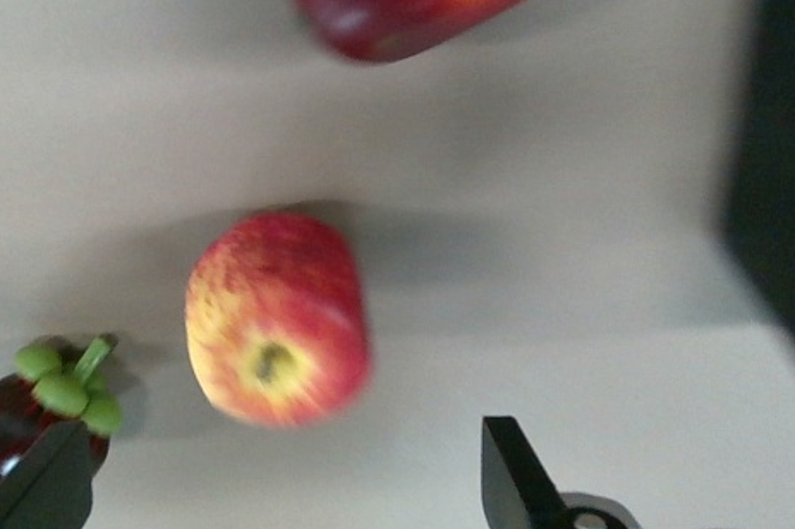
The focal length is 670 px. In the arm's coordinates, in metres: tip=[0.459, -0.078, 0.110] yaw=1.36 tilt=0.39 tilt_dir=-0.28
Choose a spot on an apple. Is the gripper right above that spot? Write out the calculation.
Apple: at (275, 303)
Spot straight below the gripper: (305, 275)
Error right in the image ≈ -0.010 m
Error up in the image ≈ -0.003 m
Image right, in the arm's axes = (cos(yaw), sin(yaw)) = (cos(1.36), sin(1.36)) = (0.209, 0.978)
Image up, in the arm's axes = (-sin(yaw), cos(yaw)) = (-0.978, 0.209)
Move = error right × image right + error up × image up = -0.010 × (0.209, 0.978) + (-0.003) × (-0.978, 0.209) = (0.001, -0.010) m
New position = tip + move = (0.459, -0.078) + (0.001, -0.010) = (0.460, -0.088) m
Distance to move = √(0.001² + (-0.010)²) = 0.010 m
Lined up (within 0.02 m)? 0.010 < 0.02, so yes
